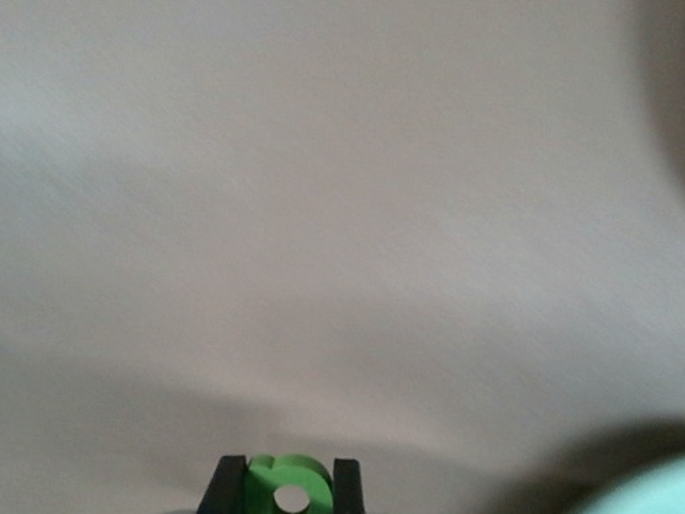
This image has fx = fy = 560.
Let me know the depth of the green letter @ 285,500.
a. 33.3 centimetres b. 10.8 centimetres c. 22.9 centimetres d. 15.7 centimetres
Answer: d.
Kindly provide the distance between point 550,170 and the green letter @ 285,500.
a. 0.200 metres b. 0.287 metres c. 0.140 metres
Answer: c.
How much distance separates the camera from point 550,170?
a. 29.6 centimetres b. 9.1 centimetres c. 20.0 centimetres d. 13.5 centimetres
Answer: c.
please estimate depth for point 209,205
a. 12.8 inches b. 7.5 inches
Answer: b.
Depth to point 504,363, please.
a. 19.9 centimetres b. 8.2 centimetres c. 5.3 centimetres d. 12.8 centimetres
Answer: a.
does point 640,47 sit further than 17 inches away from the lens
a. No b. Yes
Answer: a.
